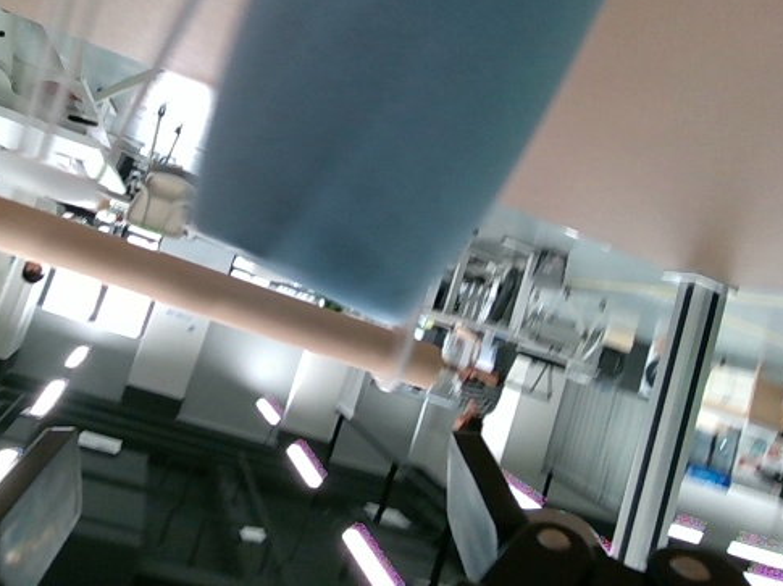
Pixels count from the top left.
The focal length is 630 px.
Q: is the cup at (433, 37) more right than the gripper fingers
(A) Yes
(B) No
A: A
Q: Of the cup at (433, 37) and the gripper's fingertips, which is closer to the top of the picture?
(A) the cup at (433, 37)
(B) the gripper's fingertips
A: A
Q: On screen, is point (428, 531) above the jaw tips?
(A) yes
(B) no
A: B
